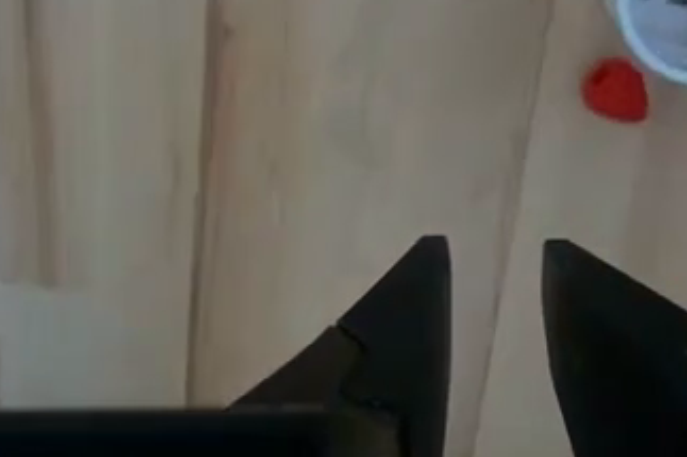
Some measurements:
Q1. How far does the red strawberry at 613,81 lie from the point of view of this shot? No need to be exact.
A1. 26 cm.

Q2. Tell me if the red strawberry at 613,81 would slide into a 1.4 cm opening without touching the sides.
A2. no

